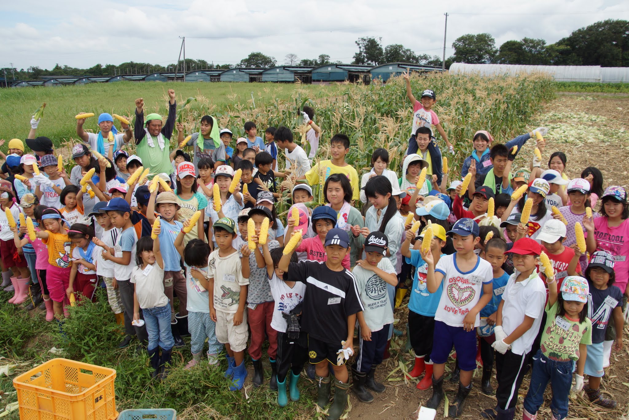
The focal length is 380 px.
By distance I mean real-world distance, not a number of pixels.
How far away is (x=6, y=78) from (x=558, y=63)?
74.4 metres

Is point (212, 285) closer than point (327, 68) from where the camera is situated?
Yes

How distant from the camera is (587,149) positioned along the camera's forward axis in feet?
35.8

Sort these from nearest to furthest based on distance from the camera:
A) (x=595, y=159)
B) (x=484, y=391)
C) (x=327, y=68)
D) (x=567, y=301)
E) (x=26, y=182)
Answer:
(x=567, y=301), (x=484, y=391), (x=26, y=182), (x=595, y=159), (x=327, y=68)

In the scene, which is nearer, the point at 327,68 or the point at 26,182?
the point at 26,182

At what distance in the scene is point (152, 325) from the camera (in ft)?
13.7

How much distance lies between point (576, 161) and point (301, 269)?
32.0ft

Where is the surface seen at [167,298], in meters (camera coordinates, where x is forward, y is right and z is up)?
(4.17, -1.62, -0.97)

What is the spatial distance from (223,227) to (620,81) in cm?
4148

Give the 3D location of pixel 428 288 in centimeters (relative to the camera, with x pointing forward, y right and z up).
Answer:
(344, 104, -72)

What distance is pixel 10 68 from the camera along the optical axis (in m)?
56.8

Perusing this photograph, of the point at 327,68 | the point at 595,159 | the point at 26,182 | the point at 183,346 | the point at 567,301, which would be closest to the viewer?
the point at 567,301

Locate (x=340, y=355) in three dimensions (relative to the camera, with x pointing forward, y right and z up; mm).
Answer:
(3371, 234, -1298)

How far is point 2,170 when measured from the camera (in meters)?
6.60

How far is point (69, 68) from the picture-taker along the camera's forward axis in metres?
70.6

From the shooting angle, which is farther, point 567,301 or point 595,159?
point 595,159

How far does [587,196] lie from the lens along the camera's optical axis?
4086 mm

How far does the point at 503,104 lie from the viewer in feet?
30.8

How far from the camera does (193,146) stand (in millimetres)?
7383

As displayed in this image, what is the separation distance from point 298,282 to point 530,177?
11.5 feet

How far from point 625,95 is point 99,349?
31.8 metres

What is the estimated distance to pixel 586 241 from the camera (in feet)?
12.3

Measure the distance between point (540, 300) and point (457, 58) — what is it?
211 feet
